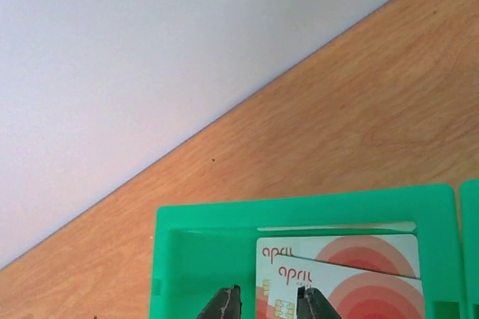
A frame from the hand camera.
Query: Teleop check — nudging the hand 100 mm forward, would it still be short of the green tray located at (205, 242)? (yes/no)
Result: no
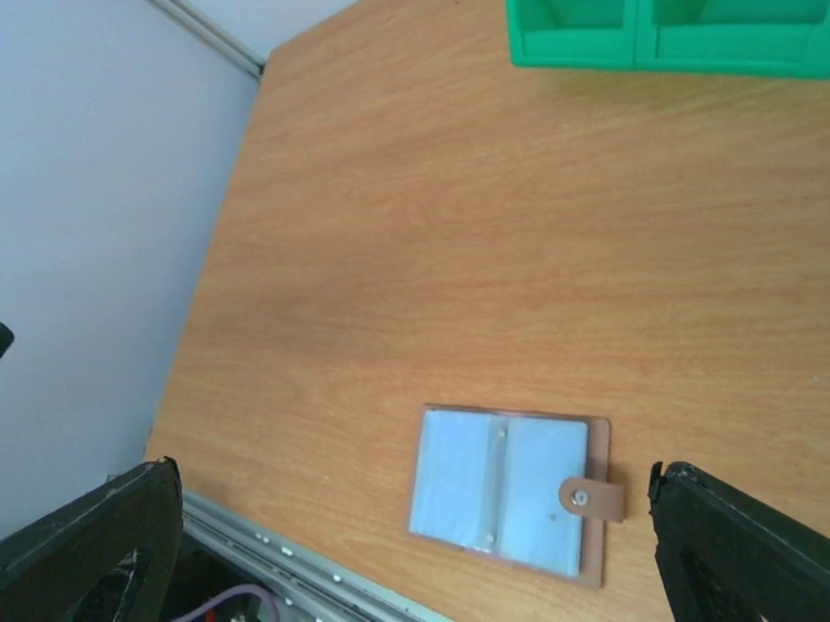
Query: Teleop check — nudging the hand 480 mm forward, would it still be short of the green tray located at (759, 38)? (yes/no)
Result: no
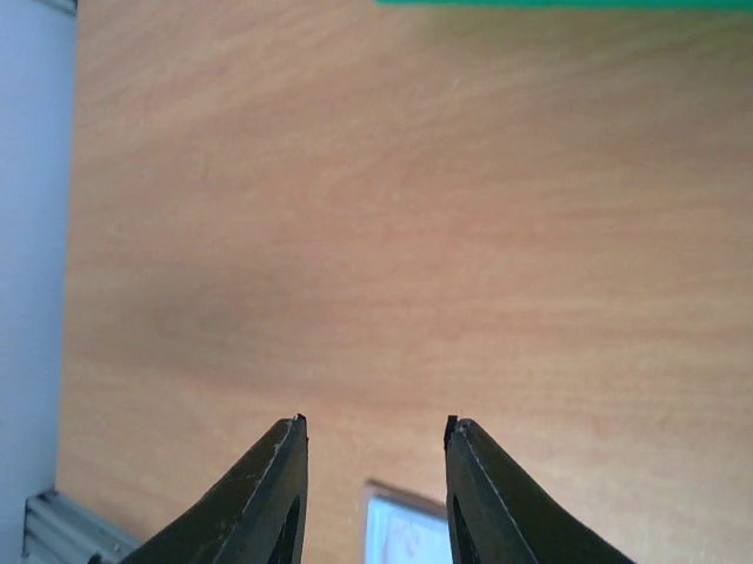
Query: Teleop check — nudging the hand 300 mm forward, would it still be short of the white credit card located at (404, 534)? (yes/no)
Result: no
